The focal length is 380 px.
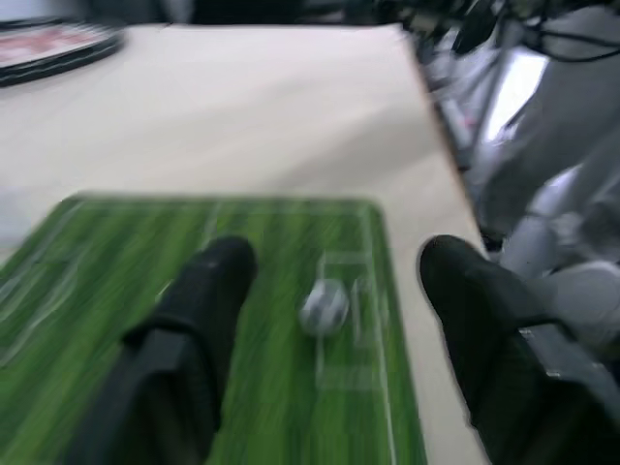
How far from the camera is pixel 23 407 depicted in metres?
0.174

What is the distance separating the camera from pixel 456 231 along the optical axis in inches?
10.00

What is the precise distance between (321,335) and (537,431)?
130 mm

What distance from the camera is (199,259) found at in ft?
0.300

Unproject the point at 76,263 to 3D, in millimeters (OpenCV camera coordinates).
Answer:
(-151, 19, 244)

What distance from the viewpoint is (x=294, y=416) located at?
16.6cm

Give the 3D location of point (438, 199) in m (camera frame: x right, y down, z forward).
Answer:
(0.094, -0.026, 0.281)

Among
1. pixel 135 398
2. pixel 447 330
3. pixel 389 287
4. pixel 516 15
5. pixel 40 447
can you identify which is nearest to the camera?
pixel 135 398

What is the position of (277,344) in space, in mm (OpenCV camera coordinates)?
(-16, 56, 193)

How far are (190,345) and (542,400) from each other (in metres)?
0.067

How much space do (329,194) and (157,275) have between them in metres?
0.134

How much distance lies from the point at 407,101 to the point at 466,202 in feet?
0.560

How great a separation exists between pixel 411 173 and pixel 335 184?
2.45 inches

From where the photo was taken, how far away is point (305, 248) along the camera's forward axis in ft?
0.805

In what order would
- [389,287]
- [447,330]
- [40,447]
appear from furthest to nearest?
[389,287] → [40,447] → [447,330]

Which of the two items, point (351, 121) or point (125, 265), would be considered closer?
point (125, 265)

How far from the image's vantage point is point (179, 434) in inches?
2.91

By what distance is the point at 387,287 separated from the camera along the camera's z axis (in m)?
0.218

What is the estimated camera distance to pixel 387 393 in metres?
0.171

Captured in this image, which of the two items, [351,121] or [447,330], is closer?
[447,330]

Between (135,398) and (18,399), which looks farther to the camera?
(18,399)

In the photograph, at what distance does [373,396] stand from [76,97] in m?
0.461

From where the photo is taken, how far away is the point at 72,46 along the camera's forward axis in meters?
0.527
